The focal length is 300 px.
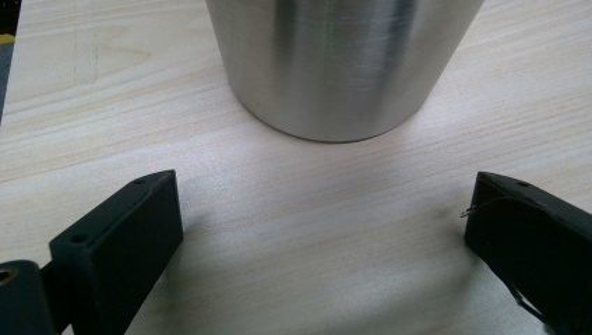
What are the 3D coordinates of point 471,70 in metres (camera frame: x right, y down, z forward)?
(0.080, -0.044, 0.137)

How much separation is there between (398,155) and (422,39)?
0.151 feet

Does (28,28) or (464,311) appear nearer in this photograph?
(464,311)

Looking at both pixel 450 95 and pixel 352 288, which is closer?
pixel 352 288

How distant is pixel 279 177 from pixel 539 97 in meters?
0.118

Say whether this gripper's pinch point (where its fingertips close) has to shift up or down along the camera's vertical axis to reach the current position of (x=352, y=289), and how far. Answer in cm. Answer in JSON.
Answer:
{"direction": "down", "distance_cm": 3.2}

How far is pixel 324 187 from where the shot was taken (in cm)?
11.2

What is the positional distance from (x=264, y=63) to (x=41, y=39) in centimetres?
12.7

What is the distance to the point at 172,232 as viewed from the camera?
0.275 ft

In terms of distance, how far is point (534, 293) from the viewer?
0.228 ft

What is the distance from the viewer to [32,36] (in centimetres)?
14.6

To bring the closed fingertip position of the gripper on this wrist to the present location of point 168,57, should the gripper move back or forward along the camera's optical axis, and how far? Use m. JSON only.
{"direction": "forward", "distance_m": 0.026}

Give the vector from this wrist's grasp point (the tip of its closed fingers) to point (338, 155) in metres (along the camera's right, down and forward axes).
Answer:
(0.007, -0.012, 0.005)

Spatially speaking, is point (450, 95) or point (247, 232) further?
point (450, 95)

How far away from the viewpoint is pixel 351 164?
11.6cm

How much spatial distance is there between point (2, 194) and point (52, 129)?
0.029 meters

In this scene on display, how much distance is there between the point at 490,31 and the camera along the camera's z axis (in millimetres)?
147

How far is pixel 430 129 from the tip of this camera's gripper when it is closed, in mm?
52

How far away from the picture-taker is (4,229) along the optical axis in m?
0.104

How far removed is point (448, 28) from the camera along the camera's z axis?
0.283 ft

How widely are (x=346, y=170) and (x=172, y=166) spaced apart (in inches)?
2.62

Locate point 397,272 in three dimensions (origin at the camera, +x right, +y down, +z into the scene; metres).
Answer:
(0.033, 0.034, 0.099)

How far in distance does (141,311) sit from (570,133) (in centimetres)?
17.2

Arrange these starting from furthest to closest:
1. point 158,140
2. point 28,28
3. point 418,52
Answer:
point 28,28 > point 158,140 > point 418,52

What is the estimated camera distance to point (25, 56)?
0.139 meters

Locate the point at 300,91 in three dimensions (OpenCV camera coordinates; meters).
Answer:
(0.002, -0.025, 0.099)

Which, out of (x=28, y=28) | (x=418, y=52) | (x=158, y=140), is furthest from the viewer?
(x=28, y=28)
